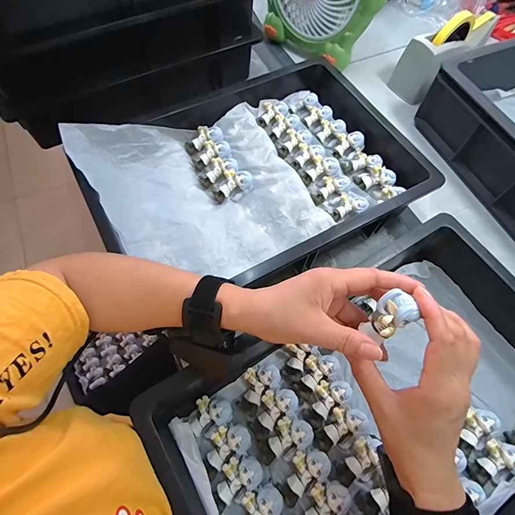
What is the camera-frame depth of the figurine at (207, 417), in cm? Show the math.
Opposite edges: (189, 423), (230, 403)
Actual span parallel to the image plane: about 5.4 cm
Span in pixels = sqrt((230 - 189)^2 + (423 - 403)^2) = 46 px
Focal length: about 340 px
Depth = focal length * actual span / span in pixels = 340 * 5.4 / 46 = 39.9 cm
